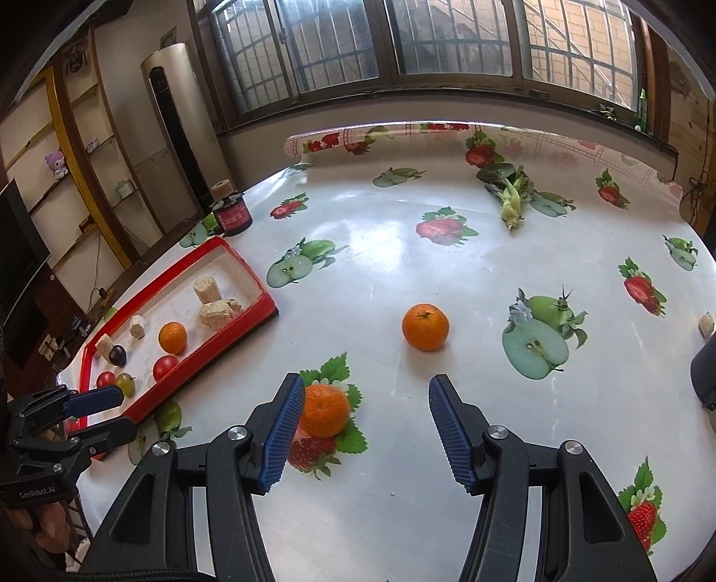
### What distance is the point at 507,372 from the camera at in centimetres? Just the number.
18.1

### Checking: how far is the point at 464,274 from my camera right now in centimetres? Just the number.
25.6

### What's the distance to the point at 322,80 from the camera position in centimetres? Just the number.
125.6

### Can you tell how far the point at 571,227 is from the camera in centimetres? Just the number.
28.1

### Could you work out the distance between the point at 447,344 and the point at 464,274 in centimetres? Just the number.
8.4

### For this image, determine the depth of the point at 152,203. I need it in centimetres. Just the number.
150.8

